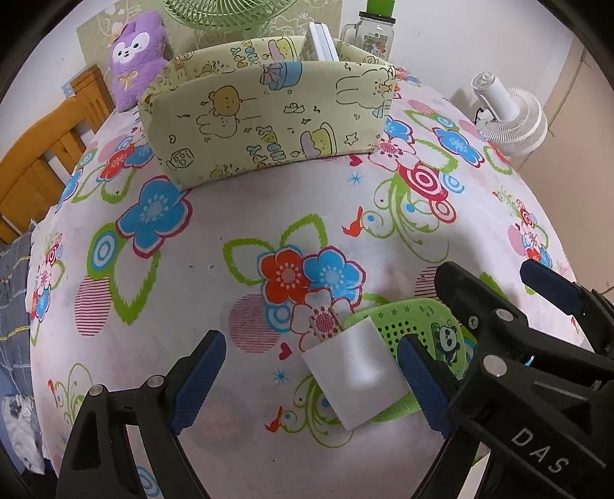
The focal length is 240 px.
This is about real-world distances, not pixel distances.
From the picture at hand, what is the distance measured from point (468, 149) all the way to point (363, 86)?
21.3cm

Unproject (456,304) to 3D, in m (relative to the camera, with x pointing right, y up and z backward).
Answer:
(0.059, -0.015, -0.081)

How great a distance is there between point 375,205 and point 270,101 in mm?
116

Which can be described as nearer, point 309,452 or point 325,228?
point 309,452

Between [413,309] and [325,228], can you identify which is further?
[325,228]

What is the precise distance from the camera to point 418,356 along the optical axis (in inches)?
3.36

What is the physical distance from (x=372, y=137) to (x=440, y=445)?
10.17 inches

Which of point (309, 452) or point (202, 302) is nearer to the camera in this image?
point (309, 452)

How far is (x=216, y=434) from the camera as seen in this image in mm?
111

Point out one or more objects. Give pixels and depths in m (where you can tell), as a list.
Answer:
- yellow cartoon-print storage box (269, 111): 0.139 m
- green dish (418, 330)

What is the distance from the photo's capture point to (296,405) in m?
0.123

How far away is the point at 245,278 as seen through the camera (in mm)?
154

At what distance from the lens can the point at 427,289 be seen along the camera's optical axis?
15.4 centimetres

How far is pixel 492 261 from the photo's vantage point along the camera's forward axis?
17.0 centimetres

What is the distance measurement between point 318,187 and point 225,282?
0.354 feet

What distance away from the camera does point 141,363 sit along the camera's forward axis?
0.407ft

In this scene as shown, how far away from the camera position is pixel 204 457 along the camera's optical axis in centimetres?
10.2

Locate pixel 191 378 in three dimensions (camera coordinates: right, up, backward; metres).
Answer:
(-0.045, -0.042, -0.074)
